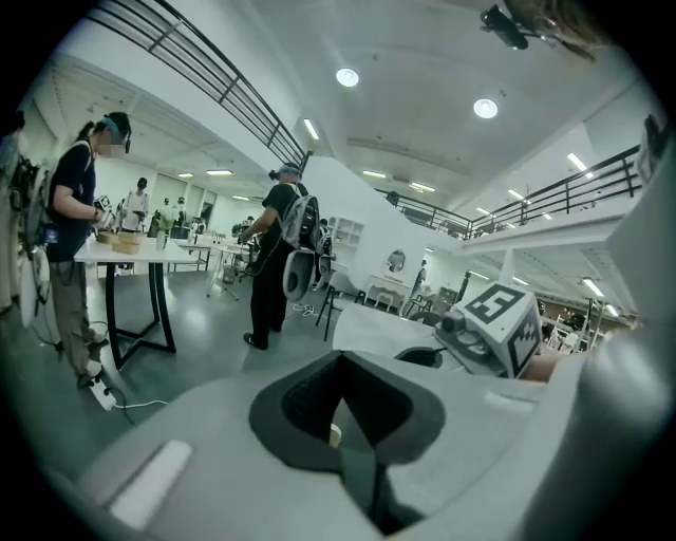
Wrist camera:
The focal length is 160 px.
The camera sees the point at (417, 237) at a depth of 3.78 meters.
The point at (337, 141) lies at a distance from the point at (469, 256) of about 6.32 meters.
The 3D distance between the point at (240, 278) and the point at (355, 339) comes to 2.72 meters.
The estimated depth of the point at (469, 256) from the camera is 4.43 meters.
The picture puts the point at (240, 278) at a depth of 2.57 meters.
